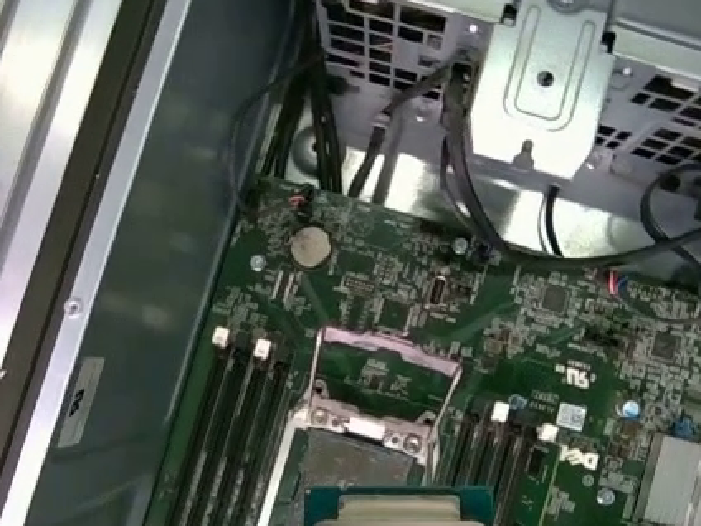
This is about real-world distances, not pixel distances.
distance the spot at x=344, y=462 and the spot at x=402, y=48

19.3 centimeters

Can you tell how far the cpu cover near x=379, y=386 is from the camera?

31.7 centimeters

Need depth of the spot at x=185, y=473 from the camera.

31.1 centimeters

So how far away from us is the spot at x=344, y=462 in this picture?

30.9 centimeters

Estimate how far the cpu cover near x=379, y=386 lies from the spot at x=185, y=473 in the physical scene.

10.3 centimeters

Using depth, how far is the spot at x=172, y=118 from the spot at x=113, y=478?

14.8 centimeters

Depth reading at the spot at x=395, y=239?

32.9 centimeters

camera-to-spot at x=402, y=48 minus camera-to-spot at x=113, y=478?

4.3 centimeters

